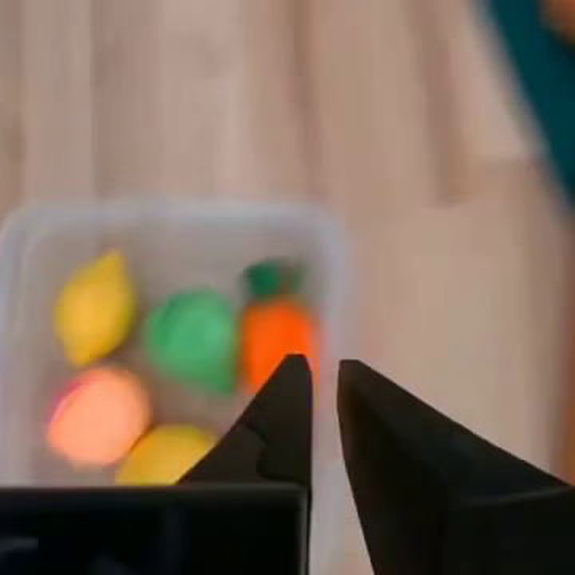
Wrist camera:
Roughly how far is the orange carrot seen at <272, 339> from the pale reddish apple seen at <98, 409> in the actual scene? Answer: 9.3 centimetres.
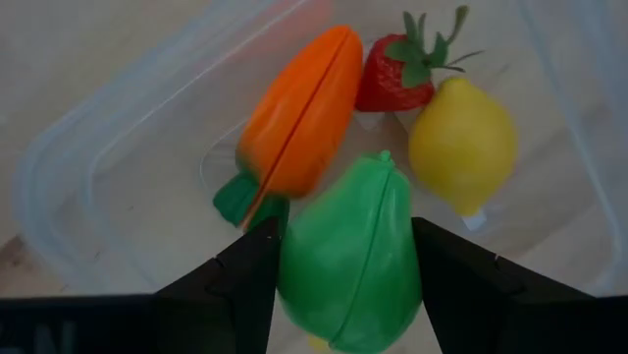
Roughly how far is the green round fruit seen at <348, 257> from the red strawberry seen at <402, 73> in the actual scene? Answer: 7.7 centimetres.
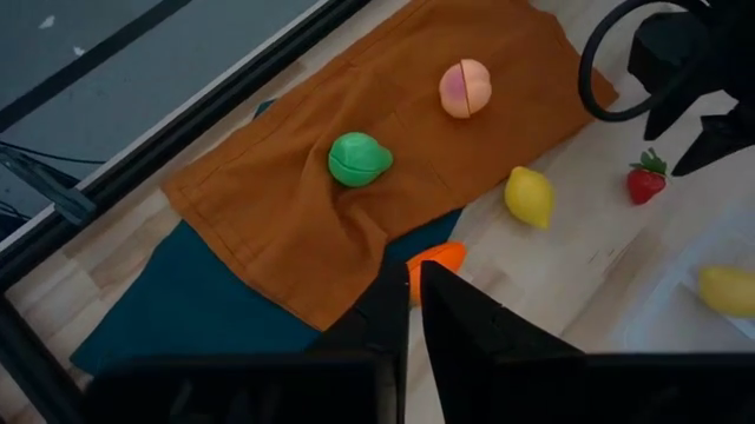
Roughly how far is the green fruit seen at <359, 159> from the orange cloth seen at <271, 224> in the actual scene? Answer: 10.2 centimetres.
